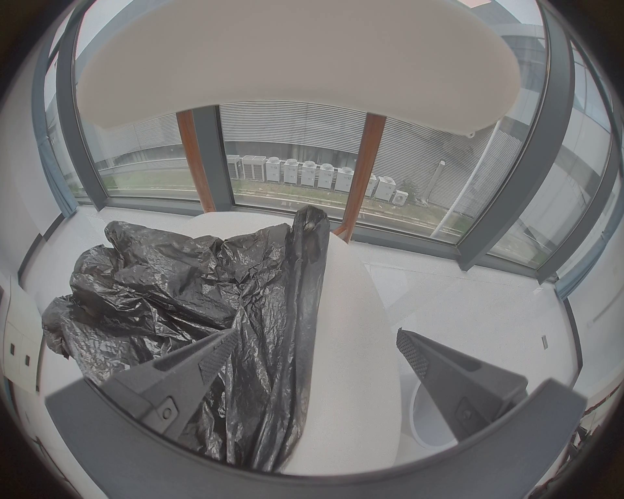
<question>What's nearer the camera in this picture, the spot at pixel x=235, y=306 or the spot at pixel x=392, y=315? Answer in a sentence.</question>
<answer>The spot at pixel x=235, y=306 is closer to the camera.</answer>
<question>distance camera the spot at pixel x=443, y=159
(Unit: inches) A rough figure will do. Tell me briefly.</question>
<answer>Looks like 22 inches.</answer>
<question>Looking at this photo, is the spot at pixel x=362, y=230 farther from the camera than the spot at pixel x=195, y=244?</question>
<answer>Yep.</answer>
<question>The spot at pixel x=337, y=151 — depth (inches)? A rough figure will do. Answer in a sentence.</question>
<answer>The spot at pixel x=337, y=151 sits about 25 inches away.</answer>
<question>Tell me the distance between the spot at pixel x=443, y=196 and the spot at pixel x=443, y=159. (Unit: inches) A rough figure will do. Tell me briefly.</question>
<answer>~8 inches</answer>
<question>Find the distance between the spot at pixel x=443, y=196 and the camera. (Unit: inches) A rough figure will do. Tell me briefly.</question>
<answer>27 inches.</answer>
